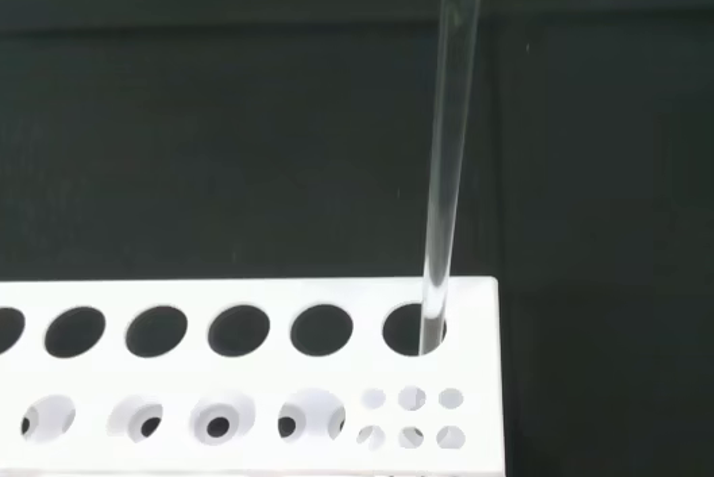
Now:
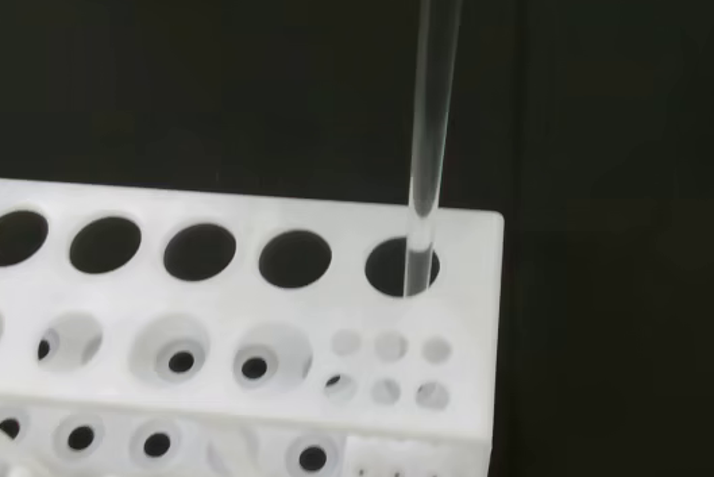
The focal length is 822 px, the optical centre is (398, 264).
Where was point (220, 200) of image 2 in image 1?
[251, 282]
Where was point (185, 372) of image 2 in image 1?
[223, 435]
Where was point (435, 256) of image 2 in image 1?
[444, 319]
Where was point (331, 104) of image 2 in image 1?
[331, 180]
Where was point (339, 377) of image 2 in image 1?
[370, 428]
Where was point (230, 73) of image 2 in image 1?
[237, 158]
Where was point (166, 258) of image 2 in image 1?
[210, 338]
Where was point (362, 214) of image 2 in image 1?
[375, 284]
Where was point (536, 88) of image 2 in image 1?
[513, 151]
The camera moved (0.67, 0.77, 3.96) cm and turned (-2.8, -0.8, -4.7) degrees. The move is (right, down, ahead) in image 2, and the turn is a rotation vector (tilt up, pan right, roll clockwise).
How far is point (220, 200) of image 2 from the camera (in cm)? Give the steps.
In image 1: (251, 282)
Lens distortion: small
With the camera's turn undone = (251, 282) rotated by (2.8, 0.8, 4.7) degrees = (263, 230)
Disparity in x = 263 - 220 = 43 px
Pixels from centre = 263 - 398 = -135 px
Depth = (focal length × move right - pixels from centre × move ahead) / disparity = (822 × 0.67 - (-135) × 3.96) / 43 = (550.74 - (-534.6)) / 43 = 1085.34 / 43 = 25.2 cm
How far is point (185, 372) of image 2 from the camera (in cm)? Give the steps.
In image 1: (223, 435)
Lens distortion: small
With the camera's turn undone = (223, 435) rotated by (2.8, 0.8, 4.7) degrees = (225, 379)
Disparity in x = 225 - 185 = 40 px
Pixels from centre = 225 - 398 = -173 px
Depth = (focal length × move right - pixels from centre × move ahead) / disparity = (822 × 0.67 - (-173) × 3.96) / 40 = (550.74 - (-685.08)) / 40 = 1235.82 / 40 = 30.9 cm
